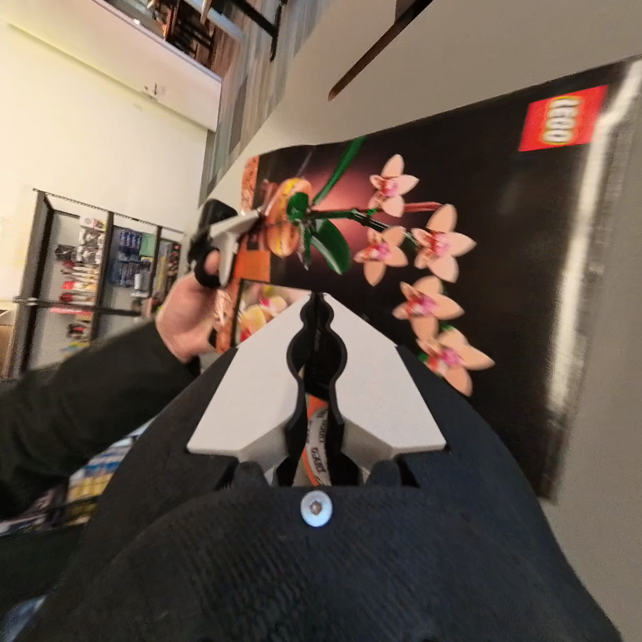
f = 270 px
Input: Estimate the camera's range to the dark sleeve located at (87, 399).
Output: Depth: 11.2 inches.
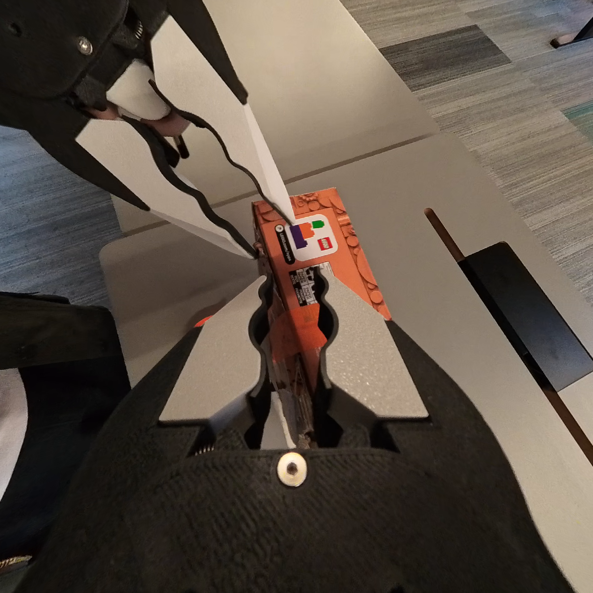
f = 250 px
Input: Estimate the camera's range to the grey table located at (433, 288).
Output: Depth: 17.3 inches.
